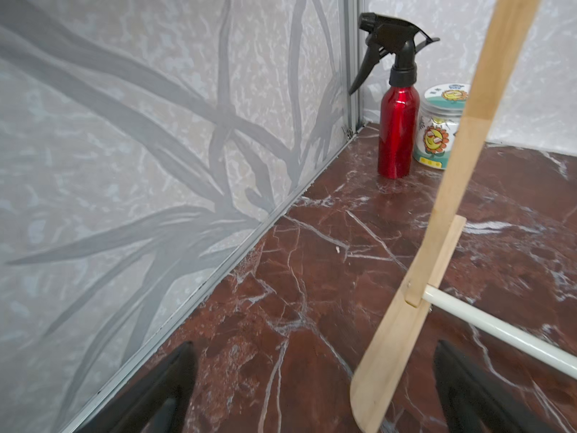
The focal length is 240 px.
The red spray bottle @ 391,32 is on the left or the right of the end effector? From what I can see, right.
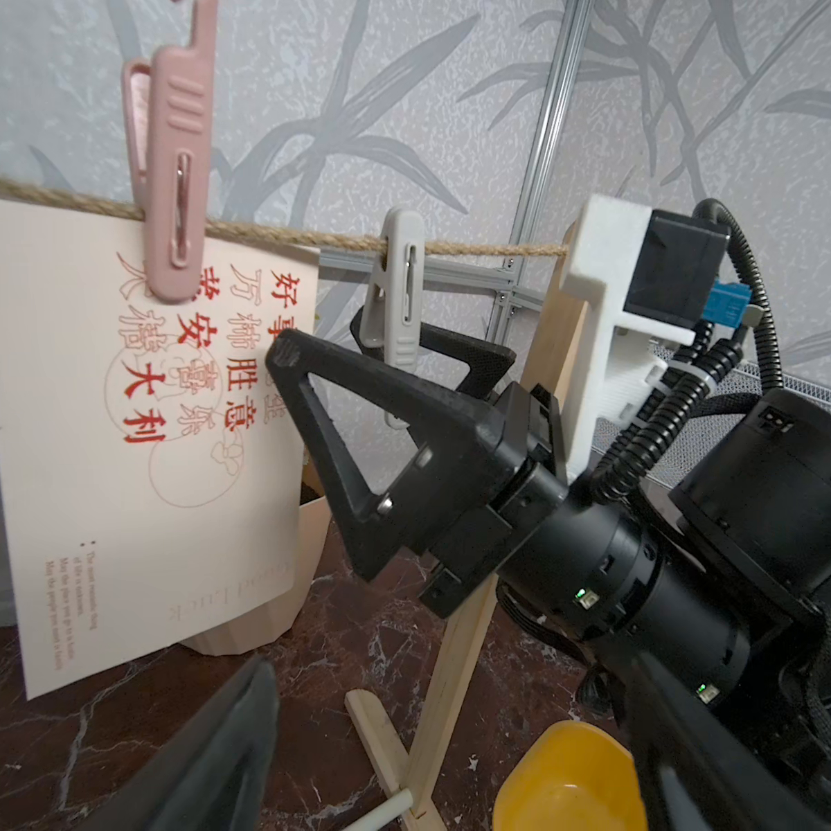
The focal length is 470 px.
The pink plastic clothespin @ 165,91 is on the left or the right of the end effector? From what I can see, left.
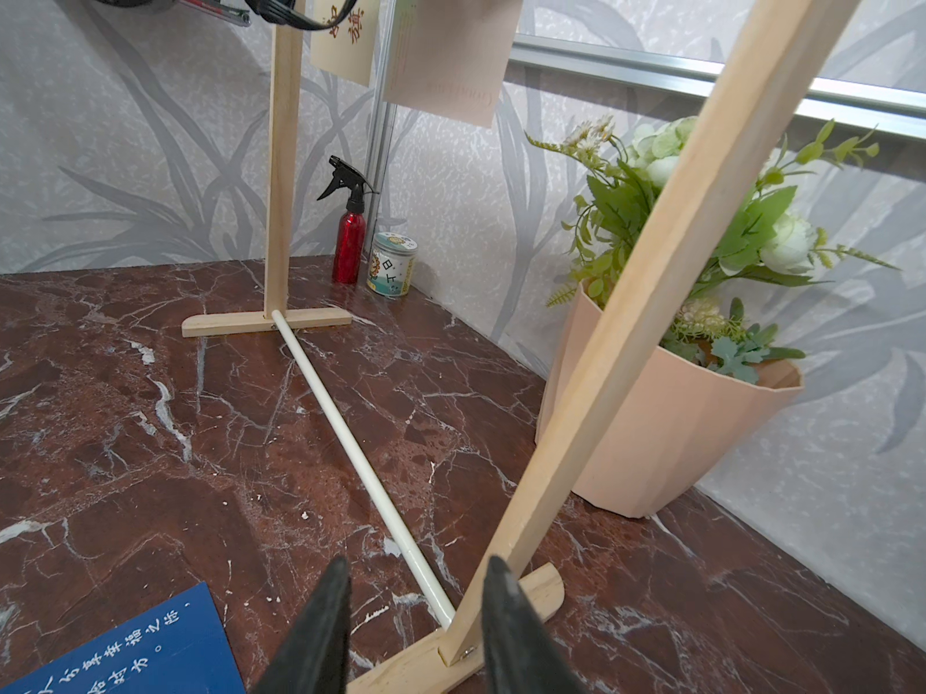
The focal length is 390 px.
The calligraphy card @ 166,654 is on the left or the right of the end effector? From what I can see, left.
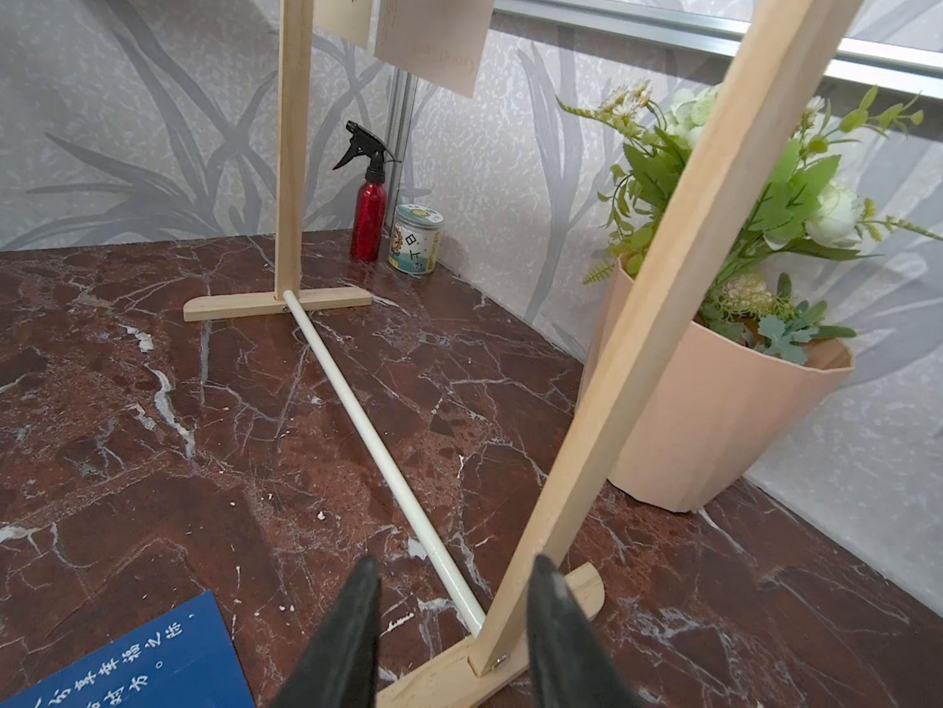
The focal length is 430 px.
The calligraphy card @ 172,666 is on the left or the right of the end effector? From what I can see, left.
